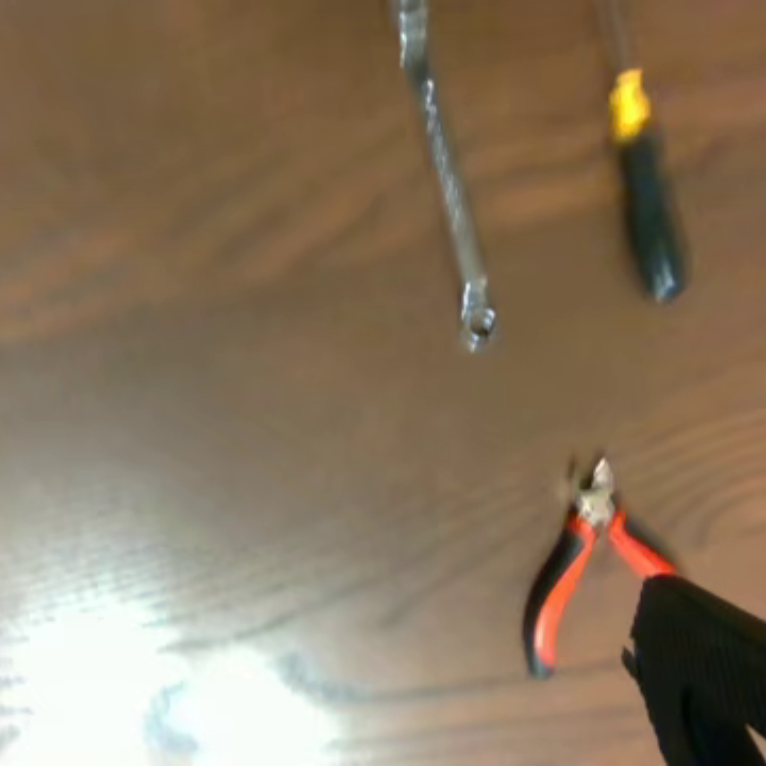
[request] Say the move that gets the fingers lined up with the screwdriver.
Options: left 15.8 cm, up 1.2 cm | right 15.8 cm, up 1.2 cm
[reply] right 15.8 cm, up 1.2 cm
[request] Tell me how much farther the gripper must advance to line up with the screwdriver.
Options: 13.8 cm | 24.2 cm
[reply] 24.2 cm
